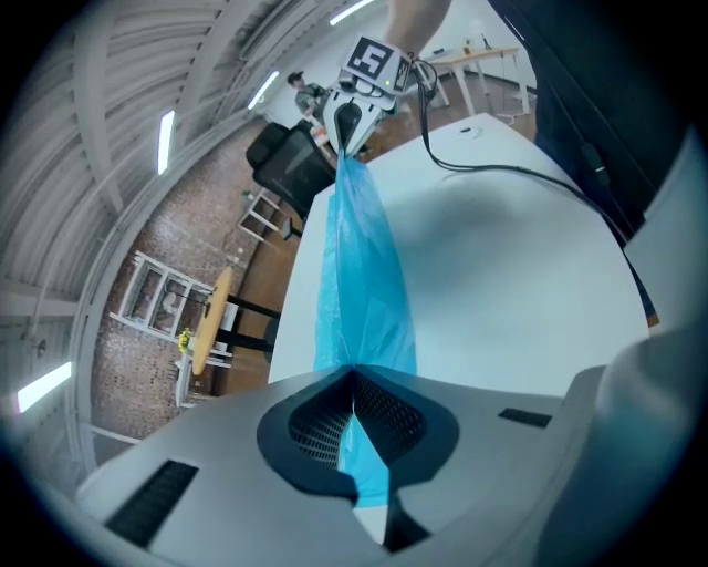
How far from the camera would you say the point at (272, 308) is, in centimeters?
Approx. 202.7 centimeters.
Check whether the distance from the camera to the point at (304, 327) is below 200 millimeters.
Nope.
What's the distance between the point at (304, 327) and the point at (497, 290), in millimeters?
Approx. 317 millimeters.
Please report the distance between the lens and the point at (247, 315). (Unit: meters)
Approx. 2.492 meters.
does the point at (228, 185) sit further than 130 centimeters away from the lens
Yep.
